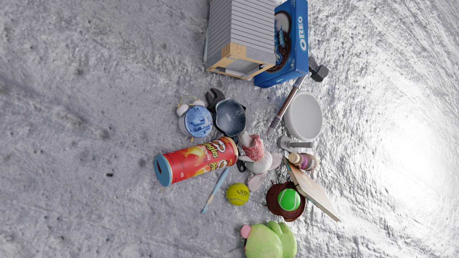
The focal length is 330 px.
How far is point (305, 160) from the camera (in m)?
1.073
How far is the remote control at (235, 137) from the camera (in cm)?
98.7
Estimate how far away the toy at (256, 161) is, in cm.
98.7
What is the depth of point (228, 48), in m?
1.006
